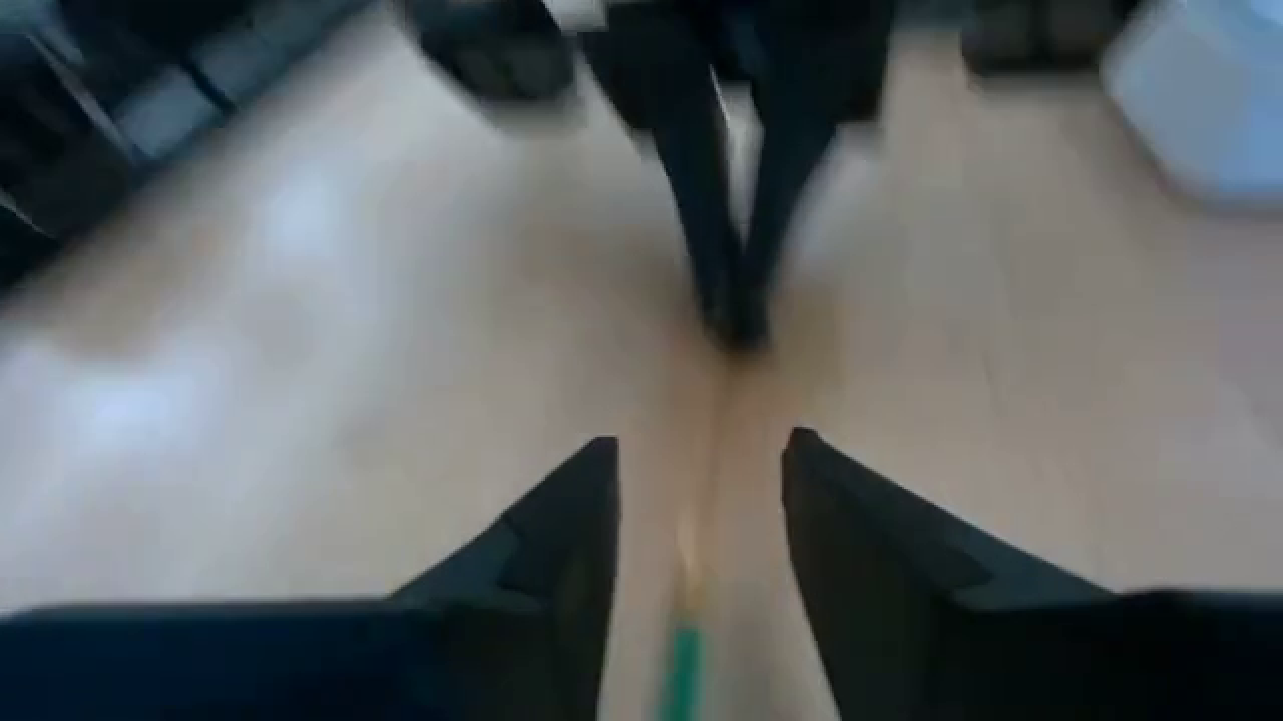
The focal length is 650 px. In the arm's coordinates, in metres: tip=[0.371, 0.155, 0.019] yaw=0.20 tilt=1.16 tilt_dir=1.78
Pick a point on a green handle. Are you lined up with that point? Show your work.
Green handle: pixel (684, 651)
Where the gripper would land if it went straight down: (694, 567)
Error right in the picture ≈ -0.002 m
Error up in the picture ≈ -0.017 m
Picture right, in the arm's axes = (cos(yaw), sin(yaw)) = (cos(0.20), sin(0.20)) = (0.980, 0.199)
Picture up, in the arm's axes = (-sin(yaw), cos(yaw)) = (-0.199, 0.980)
Move = error right × picture right + error up × picture up = -0.002 × (0.980, 0.199) + (-0.017) × (-0.199, 0.980) = (0.001, -0.017) m
Target = tip + move = (0.371, 0.155) + (0.001, -0.017) = (0.372, 0.138) m
Length of the move = √(0.001² + (-0.017)²) = 0.017 m
Lined up (within 0.02 m)? 0.017 < 0.02, so yes
